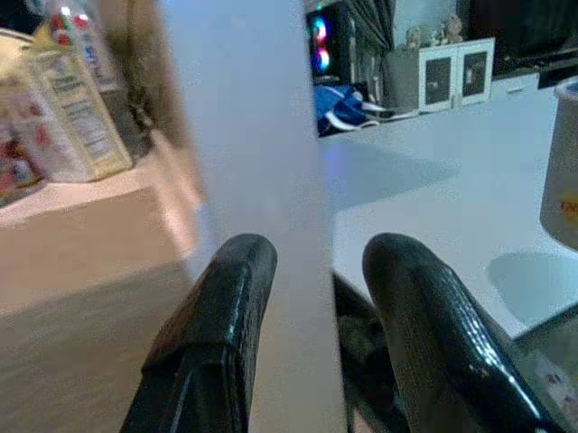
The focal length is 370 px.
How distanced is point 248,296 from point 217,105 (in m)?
0.19

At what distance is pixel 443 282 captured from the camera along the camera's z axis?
0.234 ft

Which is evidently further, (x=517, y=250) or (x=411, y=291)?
(x=517, y=250)

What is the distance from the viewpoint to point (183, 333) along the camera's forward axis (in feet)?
0.21

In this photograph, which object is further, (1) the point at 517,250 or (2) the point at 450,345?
(1) the point at 517,250

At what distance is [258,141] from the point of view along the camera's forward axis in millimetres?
255

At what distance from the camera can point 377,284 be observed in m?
0.10

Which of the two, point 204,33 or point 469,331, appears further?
point 204,33

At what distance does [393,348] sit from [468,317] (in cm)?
3.0

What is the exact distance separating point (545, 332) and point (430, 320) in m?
0.28

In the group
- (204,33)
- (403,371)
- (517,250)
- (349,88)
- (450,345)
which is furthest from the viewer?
(349,88)

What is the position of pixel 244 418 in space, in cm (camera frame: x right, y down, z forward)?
(-0.9, 3.6, 6.5)

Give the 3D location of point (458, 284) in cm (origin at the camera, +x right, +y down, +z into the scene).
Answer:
(3.2, 1.3, 7.2)

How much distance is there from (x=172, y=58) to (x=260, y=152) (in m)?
0.08

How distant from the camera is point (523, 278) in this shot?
0.33 metres

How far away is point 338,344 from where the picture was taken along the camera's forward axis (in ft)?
1.22

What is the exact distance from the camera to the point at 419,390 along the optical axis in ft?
0.23

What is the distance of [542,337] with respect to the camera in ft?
0.92

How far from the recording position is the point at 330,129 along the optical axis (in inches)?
39.76

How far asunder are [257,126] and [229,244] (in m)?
0.17

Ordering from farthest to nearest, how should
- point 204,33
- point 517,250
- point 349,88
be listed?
1. point 349,88
2. point 517,250
3. point 204,33

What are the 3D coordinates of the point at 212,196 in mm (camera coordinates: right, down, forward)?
(-56, -14, 257)

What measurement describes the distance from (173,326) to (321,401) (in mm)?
369
